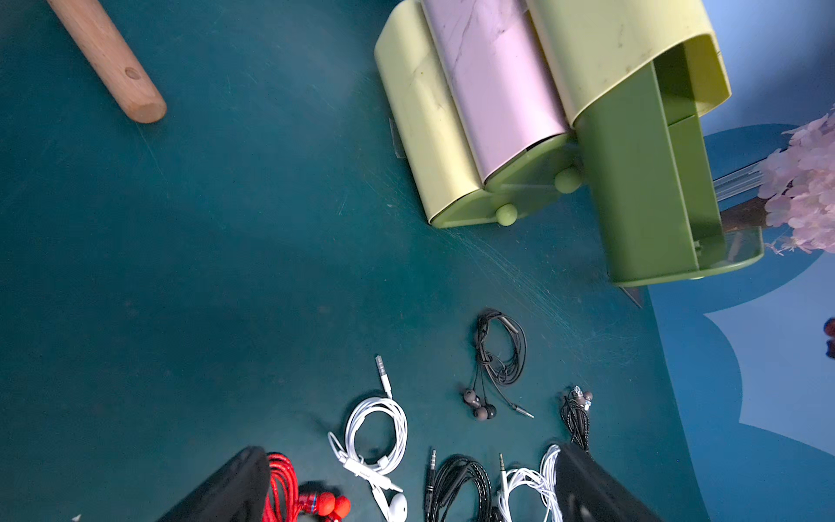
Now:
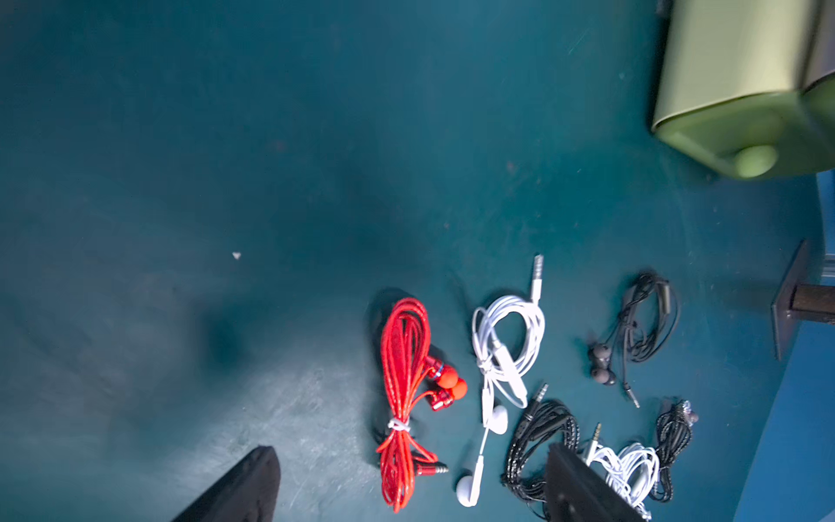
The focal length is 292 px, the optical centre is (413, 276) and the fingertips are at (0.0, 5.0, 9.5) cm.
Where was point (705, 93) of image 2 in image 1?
[441, 201]
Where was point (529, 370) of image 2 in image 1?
[403, 456]
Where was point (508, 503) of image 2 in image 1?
out of view
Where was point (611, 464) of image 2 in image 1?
[533, 480]
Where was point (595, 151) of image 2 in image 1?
[392, 260]
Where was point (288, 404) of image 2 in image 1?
out of view
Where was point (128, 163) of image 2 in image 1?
out of view
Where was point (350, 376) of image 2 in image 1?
out of view
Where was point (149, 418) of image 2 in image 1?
out of view
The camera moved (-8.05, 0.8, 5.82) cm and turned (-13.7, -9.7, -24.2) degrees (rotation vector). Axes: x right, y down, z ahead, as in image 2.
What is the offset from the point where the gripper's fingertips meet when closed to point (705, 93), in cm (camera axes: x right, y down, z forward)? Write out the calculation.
In image 1: (441, 201)
Lens distortion: small
Without the rotation = (441, 201) rotated by (13.7, 9.7, 24.2) degrees = (545, 150)
Shift in x = 545 - 705 = -160 px
Pixels from centre = 545 - 413 = 132 px
Depth = (focal length * move right - pixels from centre * move ahead) / shift = (292 * (-8.05) - 132 * 5.82) / (-160) = (-2350.6 - 768.24) / (-160) = -3118.84 / (-160) = 19.5 cm
Right of the camera: about 19.6 cm
Down from the camera: about -11.5 cm
From the fingertips = (right, down, depth) - fingertips = (19.6, -11.5, 19.5) - (0.0, 5.0, 9.5) = (19.6, -16.5, 10.0) cm
Is that point where the fingertips would close? no
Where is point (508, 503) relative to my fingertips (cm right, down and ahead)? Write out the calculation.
In image 1: out of view, so can't triangulate
Depth: about 21.2 cm
Right of the camera: about 6.9 cm
Down from the camera: about 15.4 cm
From the fingertips = (right, down, depth) - fingertips = (6.9, 15.4, 21.2) - (0.0, 5.0, 9.5) = (6.9, 10.4, 11.7) cm
Is that point where the fingertips would close? no
